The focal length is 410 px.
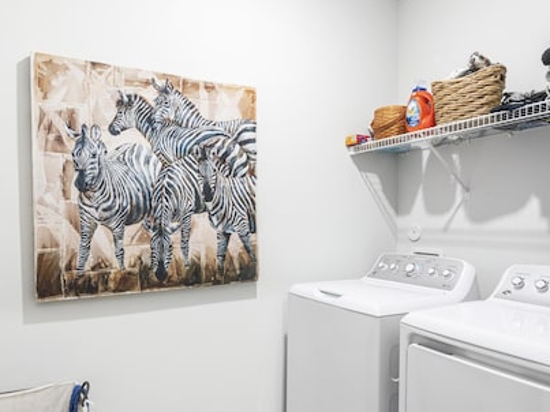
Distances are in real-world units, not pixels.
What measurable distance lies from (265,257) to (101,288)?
807mm

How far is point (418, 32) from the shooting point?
8.24ft

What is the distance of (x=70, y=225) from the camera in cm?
165

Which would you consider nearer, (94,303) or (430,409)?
(430,409)

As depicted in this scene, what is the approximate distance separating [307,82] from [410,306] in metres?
1.33

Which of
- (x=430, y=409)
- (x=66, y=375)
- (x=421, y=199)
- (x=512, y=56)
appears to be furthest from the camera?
(x=421, y=199)

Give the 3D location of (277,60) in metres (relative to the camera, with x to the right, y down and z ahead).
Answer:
(0.02, -0.77, 2.22)

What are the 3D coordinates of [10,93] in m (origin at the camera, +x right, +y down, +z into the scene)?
(-1.02, -0.43, 1.62)

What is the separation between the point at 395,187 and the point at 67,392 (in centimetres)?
205

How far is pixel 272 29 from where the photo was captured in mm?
2204

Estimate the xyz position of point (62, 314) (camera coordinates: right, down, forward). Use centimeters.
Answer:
(-87, 44, 168)

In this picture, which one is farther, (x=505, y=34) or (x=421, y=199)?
(x=421, y=199)

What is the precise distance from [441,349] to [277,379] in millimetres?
1046

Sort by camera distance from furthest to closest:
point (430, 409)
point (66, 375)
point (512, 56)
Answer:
point (512, 56), point (66, 375), point (430, 409)

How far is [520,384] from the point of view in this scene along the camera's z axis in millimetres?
1080

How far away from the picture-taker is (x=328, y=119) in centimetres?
237

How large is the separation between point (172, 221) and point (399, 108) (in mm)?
1311

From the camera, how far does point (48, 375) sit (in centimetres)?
164

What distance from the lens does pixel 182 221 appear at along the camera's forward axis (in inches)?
74.1

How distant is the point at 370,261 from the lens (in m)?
2.48

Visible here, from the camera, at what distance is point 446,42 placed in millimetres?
2314

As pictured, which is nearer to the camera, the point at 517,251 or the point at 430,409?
the point at 430,409

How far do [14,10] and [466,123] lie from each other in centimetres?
187
